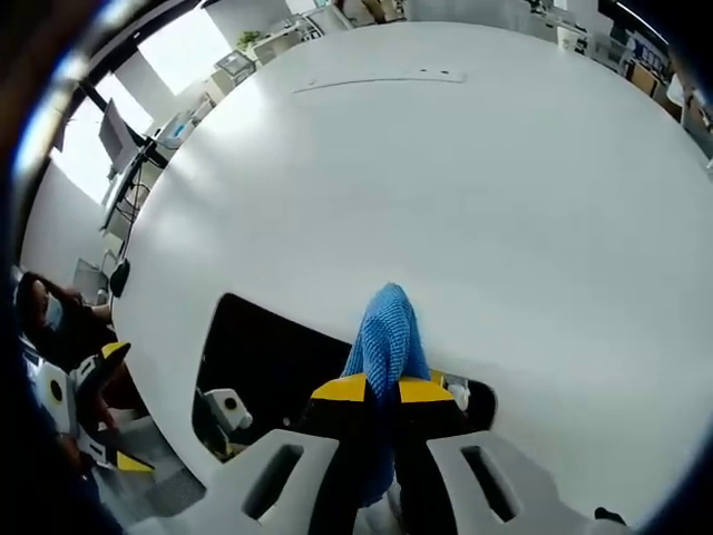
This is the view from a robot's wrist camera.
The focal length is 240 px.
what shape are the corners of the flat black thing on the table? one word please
rounded
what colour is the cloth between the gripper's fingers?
blue
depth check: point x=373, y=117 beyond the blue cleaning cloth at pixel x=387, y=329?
Yes.
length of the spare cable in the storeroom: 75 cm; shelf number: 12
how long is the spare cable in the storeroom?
75 cm
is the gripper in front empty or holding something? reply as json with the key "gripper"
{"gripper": "holding something"}
